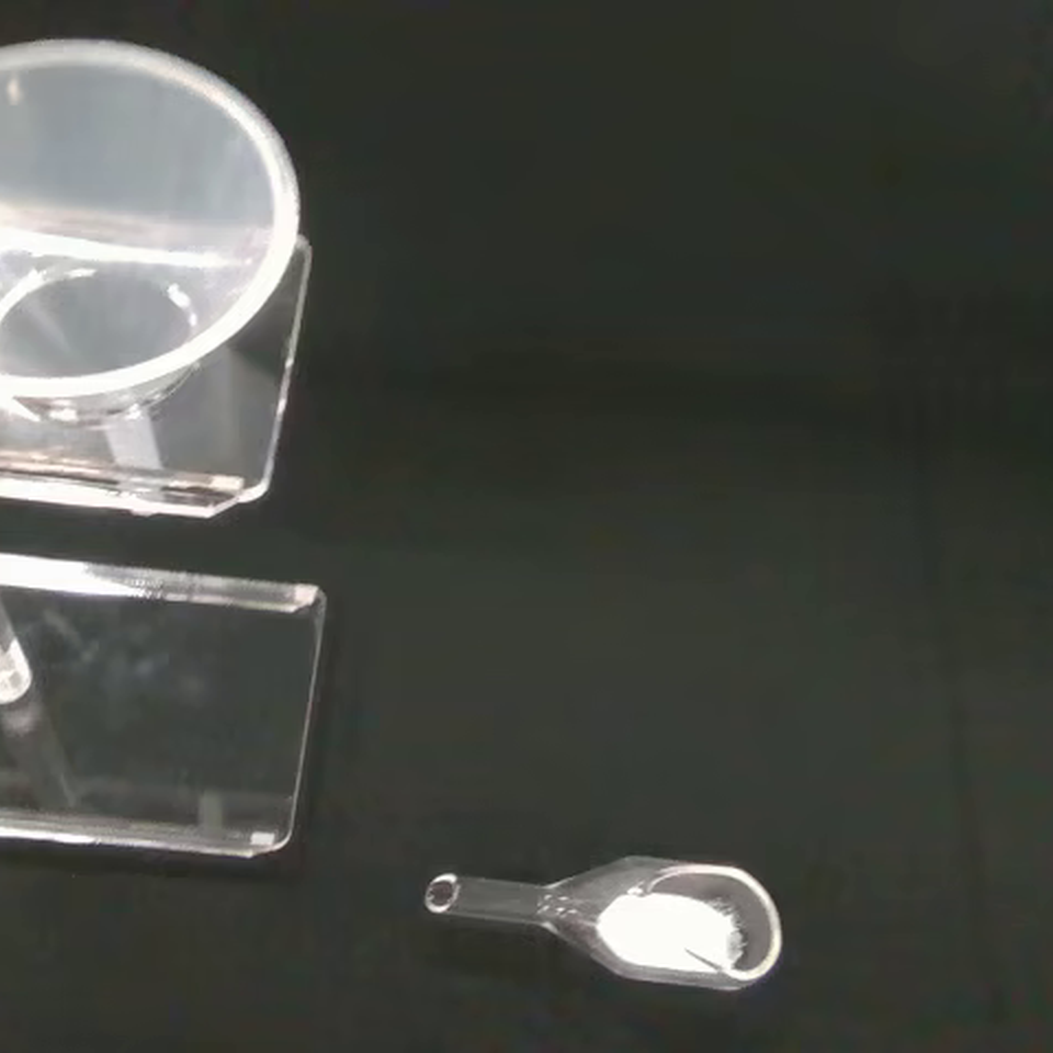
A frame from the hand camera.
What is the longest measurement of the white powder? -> 0.044 metres
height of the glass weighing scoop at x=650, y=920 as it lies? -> 0.020 metres
